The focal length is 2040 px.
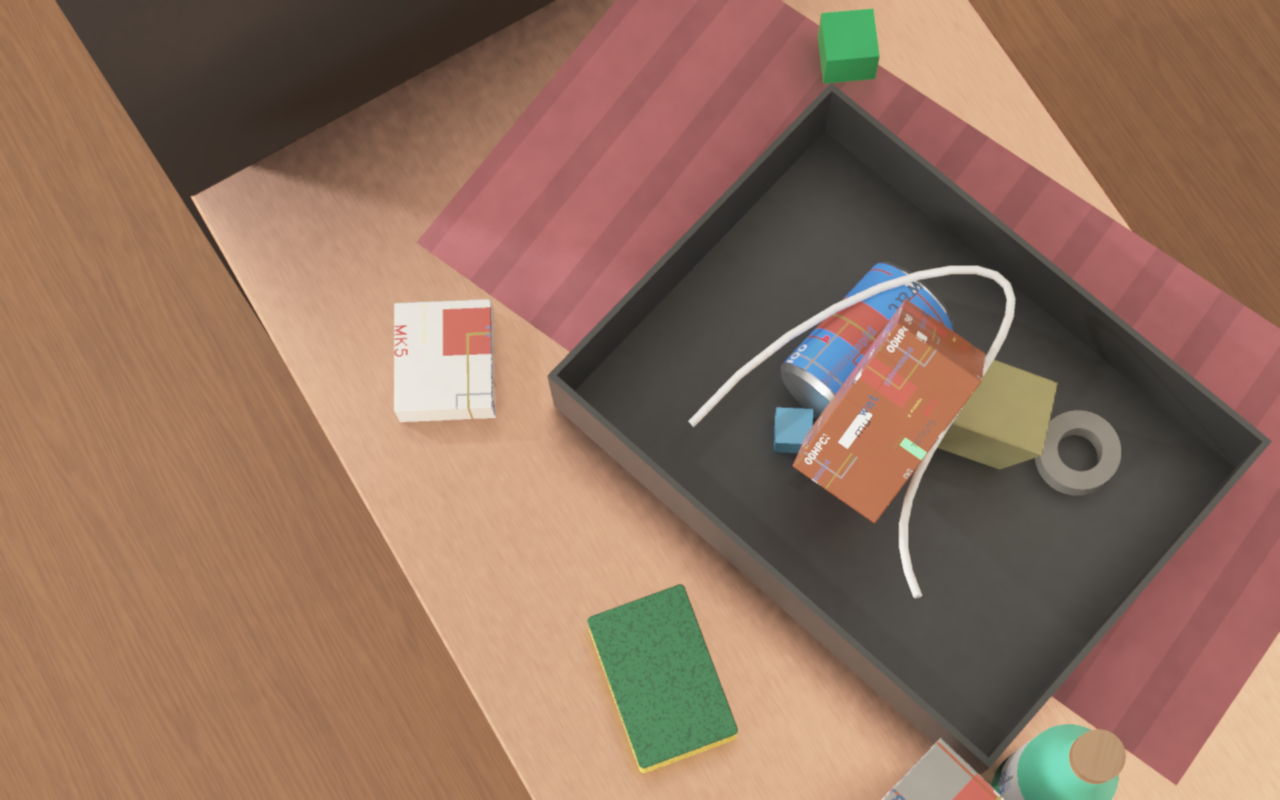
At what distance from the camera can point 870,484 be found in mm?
1335

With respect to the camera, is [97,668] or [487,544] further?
[97,668]

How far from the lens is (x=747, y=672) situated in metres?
1.432

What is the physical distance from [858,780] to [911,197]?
431mm

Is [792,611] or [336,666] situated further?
[336,666]

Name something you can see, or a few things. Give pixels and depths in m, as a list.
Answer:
- bottle (1063,766): 1.216 m

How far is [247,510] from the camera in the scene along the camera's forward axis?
7.032 feet

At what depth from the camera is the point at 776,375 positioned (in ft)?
4.884

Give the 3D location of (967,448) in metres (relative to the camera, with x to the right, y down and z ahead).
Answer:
(0.231, 0.034, 1.436)

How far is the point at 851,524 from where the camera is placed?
145.6 centimetres

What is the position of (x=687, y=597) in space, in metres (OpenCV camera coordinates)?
(0.033, 0.137, 1.413)

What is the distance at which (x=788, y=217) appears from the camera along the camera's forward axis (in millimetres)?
1523

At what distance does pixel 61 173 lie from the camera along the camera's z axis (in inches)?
88.82

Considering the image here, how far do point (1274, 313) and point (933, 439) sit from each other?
996 millimetres

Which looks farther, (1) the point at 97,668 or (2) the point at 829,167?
(1) the point at 97,668

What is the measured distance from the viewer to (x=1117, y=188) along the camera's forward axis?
222.3 centimetres

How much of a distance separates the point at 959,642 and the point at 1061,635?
72mm

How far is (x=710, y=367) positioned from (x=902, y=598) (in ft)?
0.716
